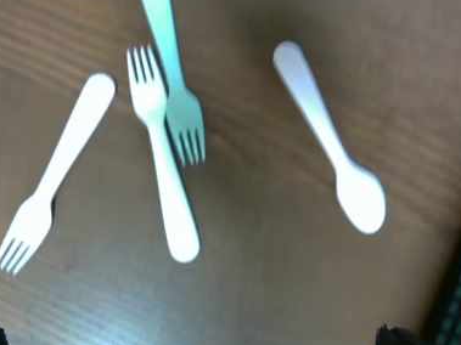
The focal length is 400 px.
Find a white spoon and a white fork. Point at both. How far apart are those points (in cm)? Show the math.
White spoon: pixel (360, 190), depth ≈ 29.9 cm
White fork: pixel (31, 225), depth ≈ 29.3 cm
Gap in the image plane ≈ 24.9 cm
Depth gap = 29.9 - 29.3 = 0.6 cm
Distance = √(gap in the image plane² + depth gap²) = √(24.9² + 0.6²) = 24.9 cm
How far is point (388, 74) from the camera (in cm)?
31.0
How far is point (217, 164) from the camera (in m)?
0.30
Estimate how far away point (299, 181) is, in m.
0.30
